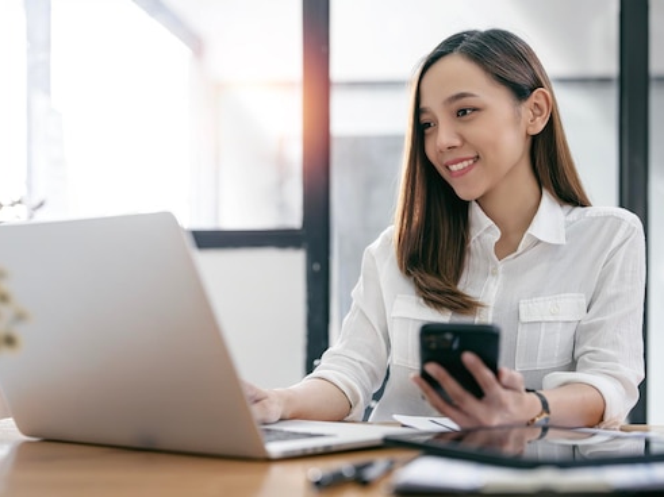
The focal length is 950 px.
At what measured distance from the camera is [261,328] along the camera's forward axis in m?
2.98

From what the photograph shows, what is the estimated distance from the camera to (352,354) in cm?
174

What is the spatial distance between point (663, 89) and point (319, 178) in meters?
1.13

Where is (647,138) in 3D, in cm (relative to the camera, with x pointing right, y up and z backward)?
(98, 34, -292)

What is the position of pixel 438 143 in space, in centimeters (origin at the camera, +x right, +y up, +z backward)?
(20, 19, -174)

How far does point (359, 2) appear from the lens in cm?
303

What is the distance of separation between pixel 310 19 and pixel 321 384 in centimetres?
171

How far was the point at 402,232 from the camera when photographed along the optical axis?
1837mm

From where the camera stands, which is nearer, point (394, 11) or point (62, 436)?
point (62, 436)

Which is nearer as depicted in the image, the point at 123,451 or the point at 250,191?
the point at 123,451

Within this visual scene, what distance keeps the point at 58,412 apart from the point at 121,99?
81.5 inches

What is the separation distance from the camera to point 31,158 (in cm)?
307

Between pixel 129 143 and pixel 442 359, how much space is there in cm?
218

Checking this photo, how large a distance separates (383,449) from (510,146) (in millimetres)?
830

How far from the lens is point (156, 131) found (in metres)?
3.07

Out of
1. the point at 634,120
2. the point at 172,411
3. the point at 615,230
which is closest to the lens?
the point at 172,411

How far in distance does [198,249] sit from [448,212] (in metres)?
1.35

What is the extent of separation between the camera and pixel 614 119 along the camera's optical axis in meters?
2.96

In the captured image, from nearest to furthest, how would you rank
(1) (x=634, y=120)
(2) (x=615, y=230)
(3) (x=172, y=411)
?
(3) (x=172, y=411)
(2) (x=615, y=230)
(1) (x=634, y=120)

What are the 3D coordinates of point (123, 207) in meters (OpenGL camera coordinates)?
(-0.68, 0.13, -3.09)

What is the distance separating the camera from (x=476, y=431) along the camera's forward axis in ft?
3.38

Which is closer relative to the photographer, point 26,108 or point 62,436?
point 62,436

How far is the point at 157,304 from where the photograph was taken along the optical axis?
0.96m
